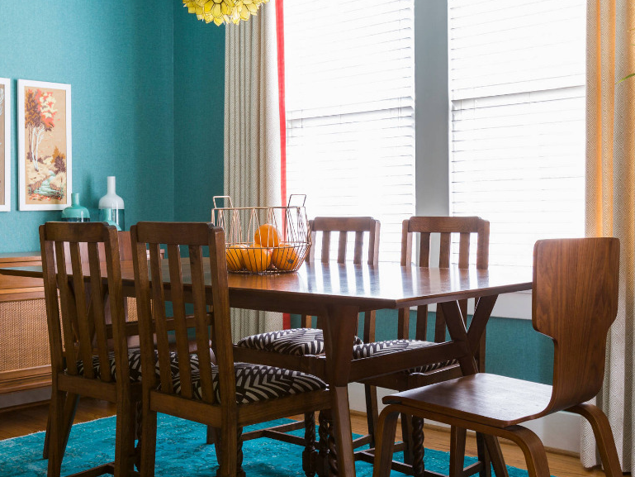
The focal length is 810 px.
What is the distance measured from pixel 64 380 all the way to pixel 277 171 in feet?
7.02

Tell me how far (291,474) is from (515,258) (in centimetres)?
141

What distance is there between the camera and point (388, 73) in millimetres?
4194

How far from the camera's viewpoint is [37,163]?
4.46m

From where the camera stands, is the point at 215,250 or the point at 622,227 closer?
the point at 215,250

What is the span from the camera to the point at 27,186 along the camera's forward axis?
14.5ft

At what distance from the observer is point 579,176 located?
3.51 meters

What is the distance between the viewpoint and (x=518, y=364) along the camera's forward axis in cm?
365

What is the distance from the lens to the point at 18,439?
367 cm

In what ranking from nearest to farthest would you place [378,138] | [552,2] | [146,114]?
[552,2], [378,138], [146,114]

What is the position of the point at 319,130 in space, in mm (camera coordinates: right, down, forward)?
(8, -602, 4524)

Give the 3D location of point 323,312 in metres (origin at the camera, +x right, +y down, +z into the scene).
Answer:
(0.01, 0.20, 2.20)

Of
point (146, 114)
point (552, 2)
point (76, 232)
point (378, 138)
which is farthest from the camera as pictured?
point (146, 114)

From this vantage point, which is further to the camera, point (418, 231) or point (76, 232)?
point (418, 231)

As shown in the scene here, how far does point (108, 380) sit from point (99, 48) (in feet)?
9.30

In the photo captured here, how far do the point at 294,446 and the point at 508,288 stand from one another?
5.56 ft

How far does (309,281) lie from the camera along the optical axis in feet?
7.83

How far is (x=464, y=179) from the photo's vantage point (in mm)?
3887

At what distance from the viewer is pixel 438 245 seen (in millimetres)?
3872

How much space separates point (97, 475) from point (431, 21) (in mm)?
2560

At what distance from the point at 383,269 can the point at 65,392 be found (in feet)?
3.89

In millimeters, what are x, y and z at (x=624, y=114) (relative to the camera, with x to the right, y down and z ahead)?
(1201, -484, 3221)

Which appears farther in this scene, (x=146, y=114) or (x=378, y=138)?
(x=146, y=114)
